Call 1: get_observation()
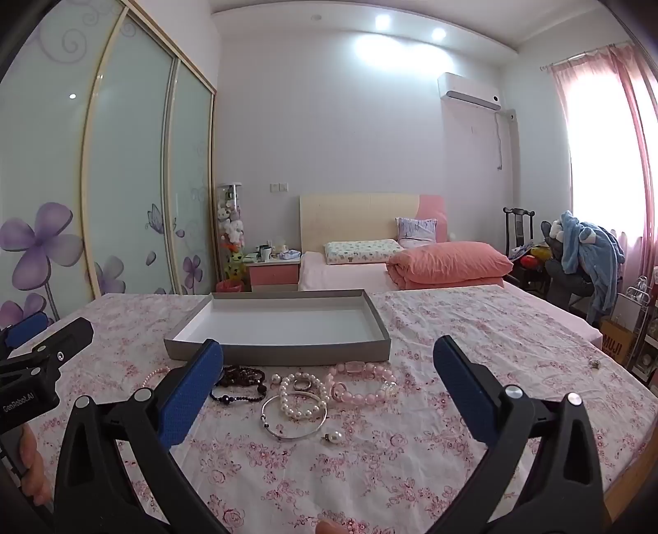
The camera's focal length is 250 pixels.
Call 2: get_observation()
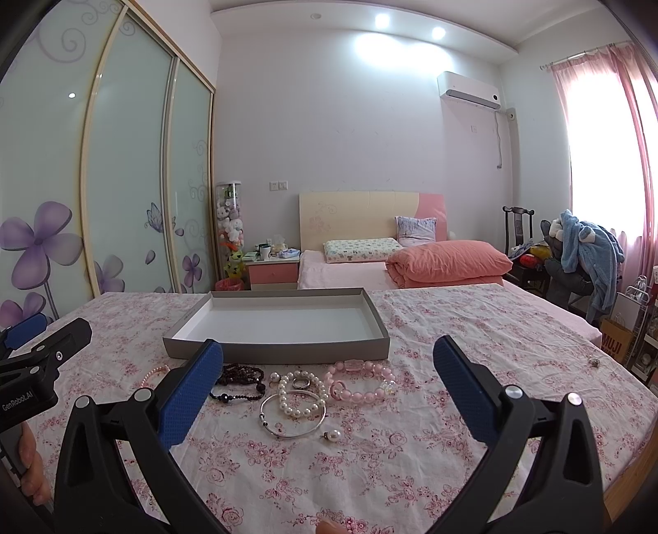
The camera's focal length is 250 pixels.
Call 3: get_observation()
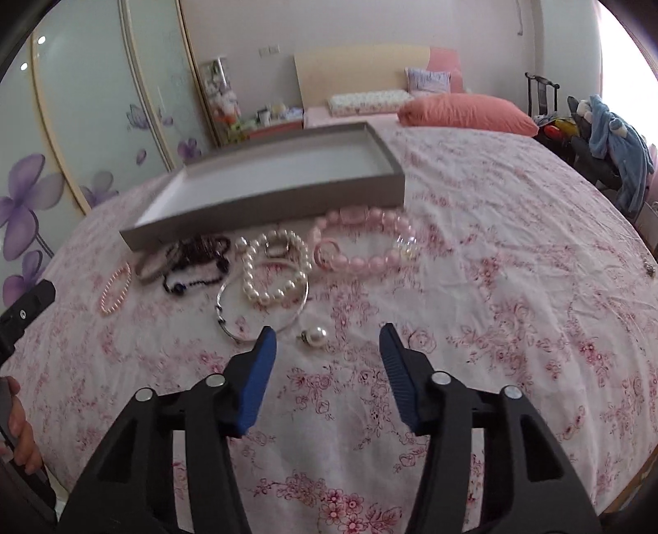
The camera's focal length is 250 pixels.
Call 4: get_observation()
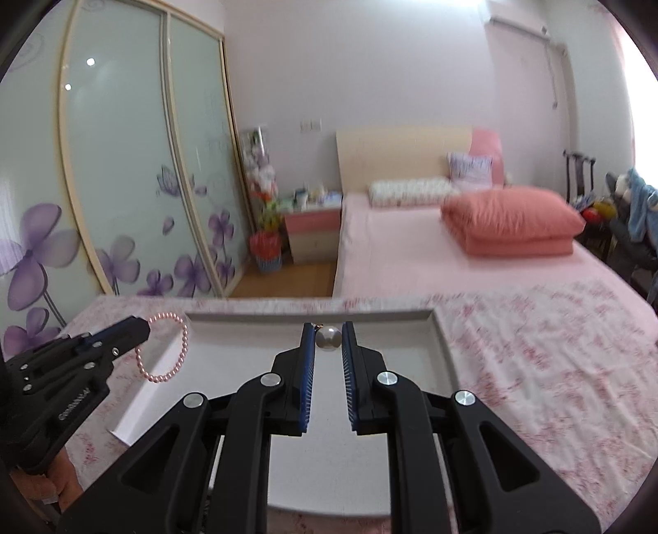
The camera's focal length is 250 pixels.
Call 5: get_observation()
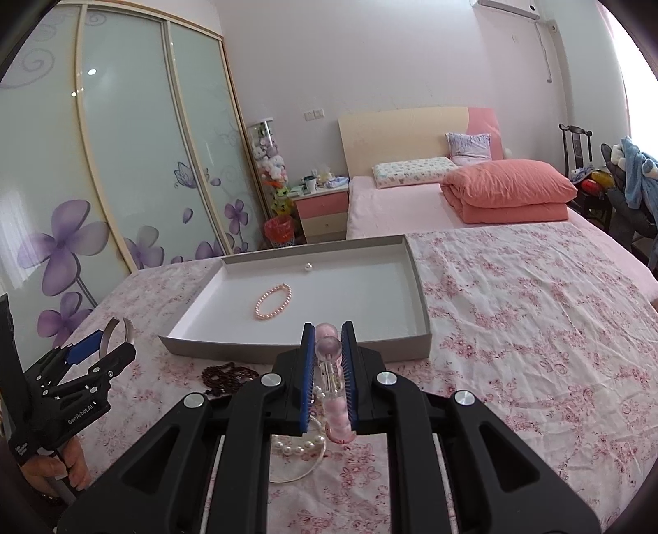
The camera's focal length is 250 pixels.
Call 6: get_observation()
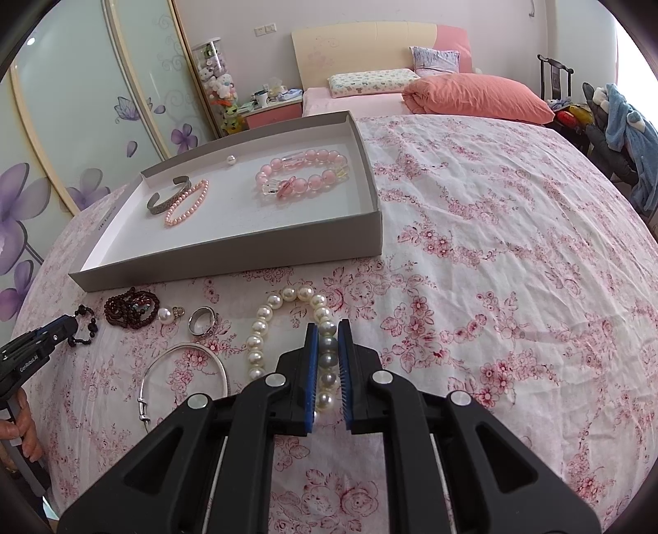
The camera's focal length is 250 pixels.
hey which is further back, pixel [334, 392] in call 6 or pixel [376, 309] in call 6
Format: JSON {"estimate": "pixel [376, 309] in call 6"}
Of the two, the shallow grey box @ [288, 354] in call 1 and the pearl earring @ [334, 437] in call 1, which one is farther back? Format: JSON {"estimate": "shallow grey box"}
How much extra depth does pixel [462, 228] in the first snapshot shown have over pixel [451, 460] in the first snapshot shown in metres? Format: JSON {"estimate_m": 2.4}
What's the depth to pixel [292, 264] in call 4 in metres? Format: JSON {"estimate_m": 2.1}
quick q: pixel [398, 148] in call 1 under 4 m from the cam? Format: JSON {"estimate": true}
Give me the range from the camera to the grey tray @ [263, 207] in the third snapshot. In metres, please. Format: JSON {"estimate_m": 0.2}
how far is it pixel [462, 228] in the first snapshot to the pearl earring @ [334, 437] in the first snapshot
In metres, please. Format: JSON {"estimate_m": 2.8}
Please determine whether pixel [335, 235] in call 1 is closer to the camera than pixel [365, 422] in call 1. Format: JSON {"estimate": false}
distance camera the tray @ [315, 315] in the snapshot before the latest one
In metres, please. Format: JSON {"estimate_m": 0.3}
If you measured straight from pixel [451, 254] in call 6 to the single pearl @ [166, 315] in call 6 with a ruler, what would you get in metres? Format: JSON {"estimate_m": 0.2}
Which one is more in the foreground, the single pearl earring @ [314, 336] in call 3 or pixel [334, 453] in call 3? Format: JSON {"estimate": "pixel [334, 453] in call 3"}
